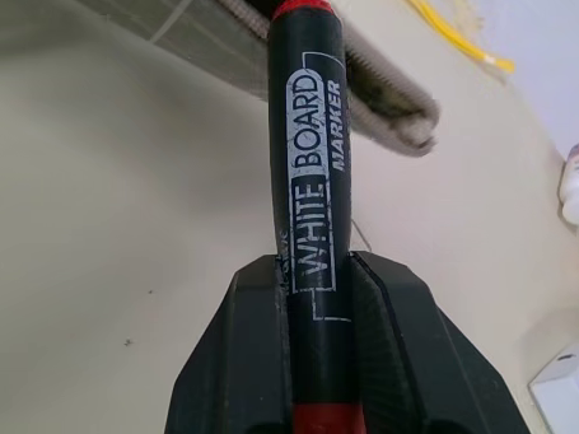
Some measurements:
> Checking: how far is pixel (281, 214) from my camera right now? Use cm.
Approximately 9.9 cm.
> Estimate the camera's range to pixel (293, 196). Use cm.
The depth is 9.8 cm.
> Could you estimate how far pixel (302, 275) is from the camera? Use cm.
That's 9.1 cm.
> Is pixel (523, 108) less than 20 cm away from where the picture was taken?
no
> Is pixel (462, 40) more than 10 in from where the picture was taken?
yes
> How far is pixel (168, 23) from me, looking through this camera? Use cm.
14.0 cm from the camera.
